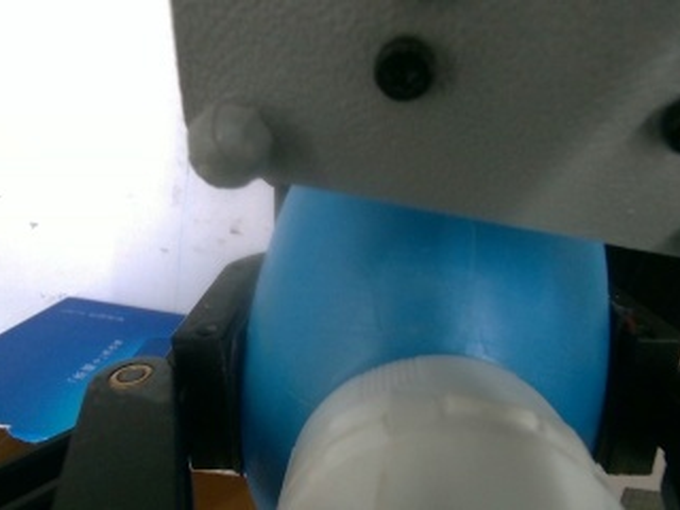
**Question:** depth of the surface at (105, 168)
[cm]
**Answer:** 35.0

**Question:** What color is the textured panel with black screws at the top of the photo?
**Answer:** Gray

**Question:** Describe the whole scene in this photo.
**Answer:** A close-up view shows a blue bottle with a white cap between the black jaws of a gripper. A gray textured panel with dark screws covers the top of the view. On the left, a blue printed item lies near a white surface with a few dark marks, and a bit of brown shows below.

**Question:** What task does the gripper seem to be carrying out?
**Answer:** It seems to be gripping or handling a bottle.

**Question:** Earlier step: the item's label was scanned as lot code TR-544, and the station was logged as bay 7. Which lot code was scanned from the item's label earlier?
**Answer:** The lot code scanned earlier was TR-544.

